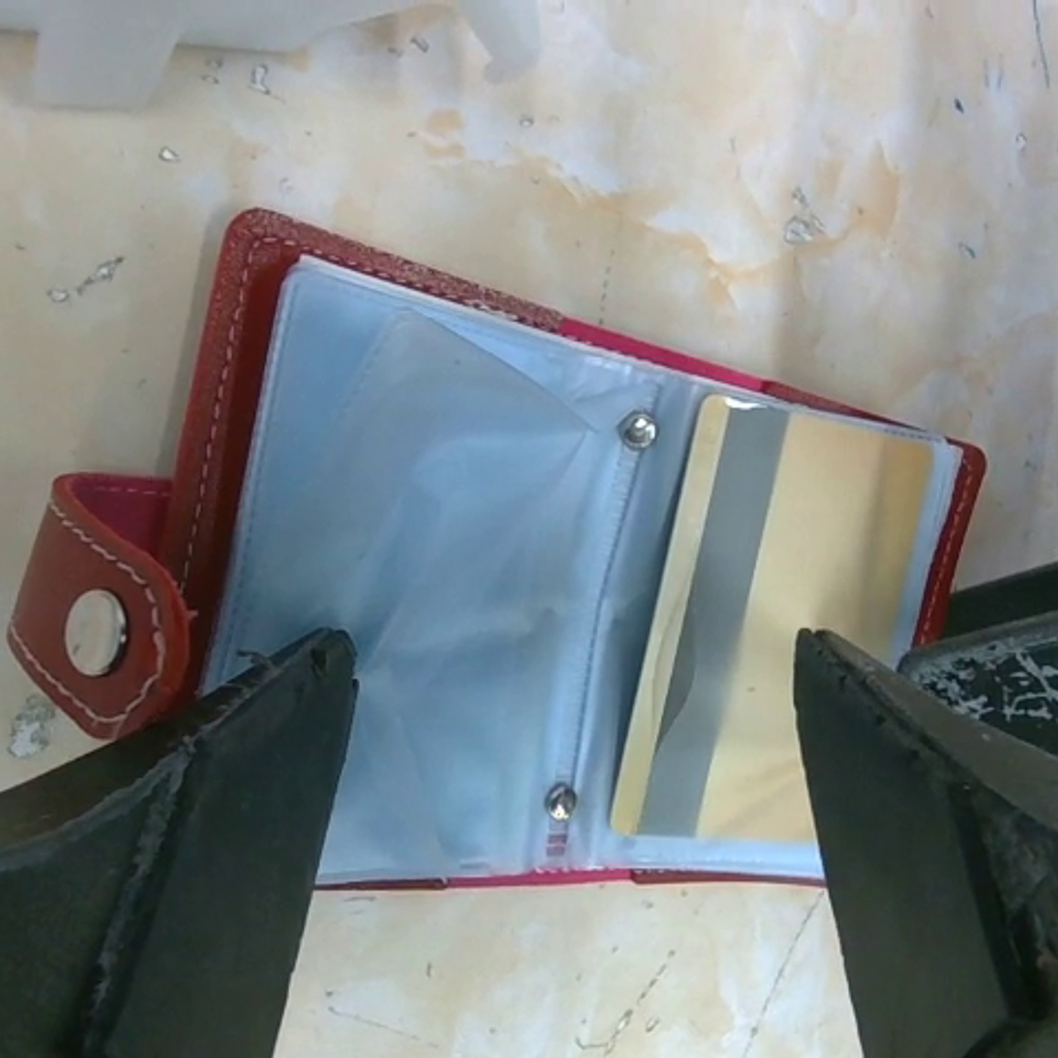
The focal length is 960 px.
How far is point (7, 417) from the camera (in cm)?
13.1
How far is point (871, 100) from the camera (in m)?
0.213
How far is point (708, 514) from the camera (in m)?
0.179
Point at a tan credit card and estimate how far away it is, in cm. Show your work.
Location: (803, 483)
Endpoints: (731, 836), (825, 416)
Size in pixels = sqrt((825 - 731)^2 + (836 - 416)^2) = 430 px
Actual size: about 8.6 cm
Distance = focal length * actual size / size in pixels = 960 * 8.6 / 430 = 19.2 cm
